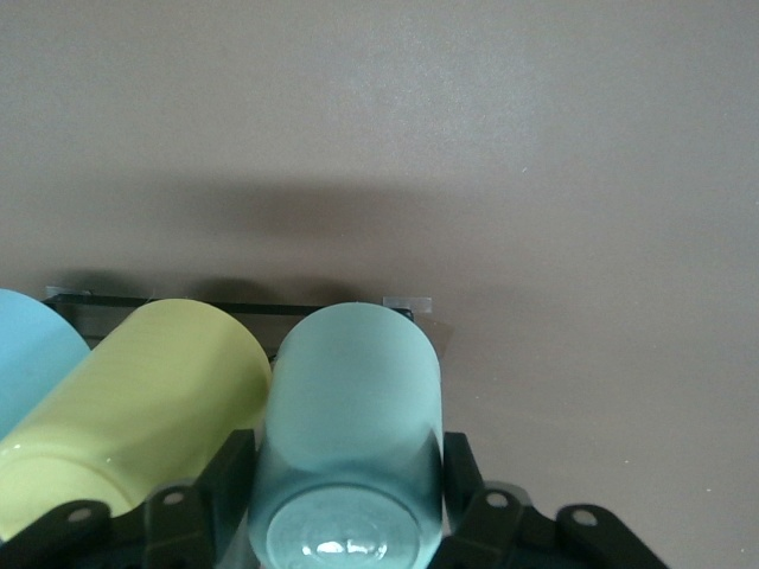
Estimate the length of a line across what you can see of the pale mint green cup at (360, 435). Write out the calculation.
Physical size: about 5.7 cm
Edge pixels: (265, 435), (442, 435)
Apparent size = 442 - 265 = 177 px
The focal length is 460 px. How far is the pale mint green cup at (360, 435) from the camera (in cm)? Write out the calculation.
Distance from the camera = focal length * physical size / apparent size = 460 * 5.7 / 177 = 14.8 cm
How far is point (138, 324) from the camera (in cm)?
17.7
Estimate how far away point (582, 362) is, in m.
0.300
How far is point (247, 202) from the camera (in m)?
0.268
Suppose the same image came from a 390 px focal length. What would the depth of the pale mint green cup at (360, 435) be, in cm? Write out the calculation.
Distance from the camera = focal length * physical size / apparent size = 390 * 5.7 / 177 = 12.6 cm
